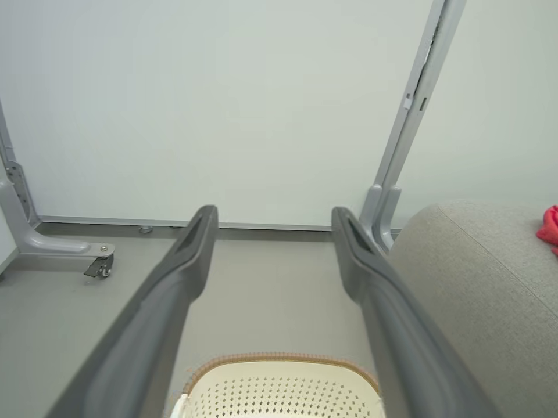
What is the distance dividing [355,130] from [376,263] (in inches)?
29.20

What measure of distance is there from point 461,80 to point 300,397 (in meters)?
0.829

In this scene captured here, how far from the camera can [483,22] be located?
0.671 m

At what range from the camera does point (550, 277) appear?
0.409 metres

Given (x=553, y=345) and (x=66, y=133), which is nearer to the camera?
(x=553, y=345)

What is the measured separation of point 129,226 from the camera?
2.857 ft

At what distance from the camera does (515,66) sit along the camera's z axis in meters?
0.742

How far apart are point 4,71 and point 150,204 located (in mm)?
425

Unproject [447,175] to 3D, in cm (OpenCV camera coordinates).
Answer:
(51.9, -10.6, 88.9)

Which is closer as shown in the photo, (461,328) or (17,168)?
(461,328)

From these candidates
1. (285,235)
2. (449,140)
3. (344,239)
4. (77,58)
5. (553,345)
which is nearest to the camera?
(344,239)

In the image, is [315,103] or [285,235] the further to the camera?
[285,235]

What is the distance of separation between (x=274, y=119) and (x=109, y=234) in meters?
0.597

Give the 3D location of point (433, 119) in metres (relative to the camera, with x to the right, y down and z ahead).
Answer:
(0.423, -0.247, 0.785)

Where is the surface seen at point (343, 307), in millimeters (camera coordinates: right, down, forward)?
(168, 254, 753)

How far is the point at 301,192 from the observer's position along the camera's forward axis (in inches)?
32.93

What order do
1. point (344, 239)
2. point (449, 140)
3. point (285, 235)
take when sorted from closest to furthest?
point (344, 239)
point (449, 140)
point (285, 235)

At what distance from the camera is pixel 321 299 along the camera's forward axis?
76.6 centimetres

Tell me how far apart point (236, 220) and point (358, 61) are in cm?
52.9

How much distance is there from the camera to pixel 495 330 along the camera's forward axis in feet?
1.360

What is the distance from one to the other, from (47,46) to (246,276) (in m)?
0.698

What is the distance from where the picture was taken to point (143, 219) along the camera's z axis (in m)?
0.797

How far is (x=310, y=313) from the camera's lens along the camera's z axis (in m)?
0.722
